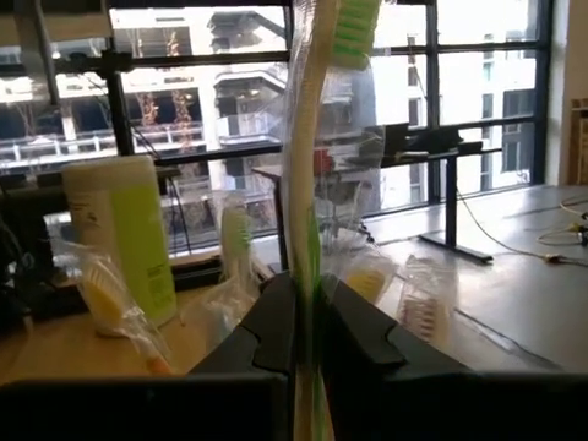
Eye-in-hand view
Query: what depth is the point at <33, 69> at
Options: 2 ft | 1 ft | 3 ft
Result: 3 ft
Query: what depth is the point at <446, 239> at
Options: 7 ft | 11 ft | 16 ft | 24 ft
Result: 11 ft
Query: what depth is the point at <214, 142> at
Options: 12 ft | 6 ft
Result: 12 ft
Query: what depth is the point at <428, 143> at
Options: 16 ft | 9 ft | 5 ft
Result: 9 ft
